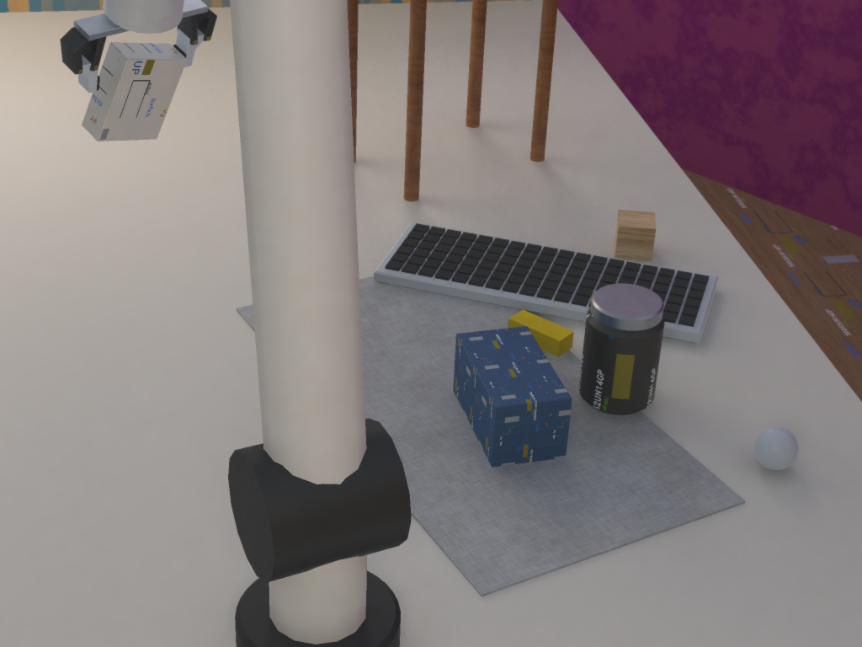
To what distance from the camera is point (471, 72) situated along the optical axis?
1951mm

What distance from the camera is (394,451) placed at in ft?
3.402

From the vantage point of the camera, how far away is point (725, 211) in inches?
154.01

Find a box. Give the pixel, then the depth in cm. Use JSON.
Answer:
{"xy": [134, 91], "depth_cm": 129.0}

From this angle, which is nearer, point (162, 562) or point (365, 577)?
point (365, 577)

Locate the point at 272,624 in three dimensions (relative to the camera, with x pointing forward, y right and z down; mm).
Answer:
(1093, -118, 224)

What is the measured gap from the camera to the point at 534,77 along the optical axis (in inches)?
85.01

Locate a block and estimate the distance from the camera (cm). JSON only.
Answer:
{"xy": [544, 332], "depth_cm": 149.6}

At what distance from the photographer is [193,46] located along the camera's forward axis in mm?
1312

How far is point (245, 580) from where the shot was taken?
1187mm

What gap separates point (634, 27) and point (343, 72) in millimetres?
3291

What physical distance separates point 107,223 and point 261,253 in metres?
0.807

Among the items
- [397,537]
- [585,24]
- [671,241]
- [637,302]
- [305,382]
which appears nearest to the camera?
[305,382]

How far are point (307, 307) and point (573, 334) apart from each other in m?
0.626

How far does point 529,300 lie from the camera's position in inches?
61.49

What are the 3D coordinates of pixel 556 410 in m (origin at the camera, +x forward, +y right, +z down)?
(1.312, 0.112, 0.078)

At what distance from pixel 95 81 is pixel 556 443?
20.29 inches

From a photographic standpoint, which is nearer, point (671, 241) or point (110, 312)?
point (110, 312)

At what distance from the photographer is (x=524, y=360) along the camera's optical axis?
136.0cm
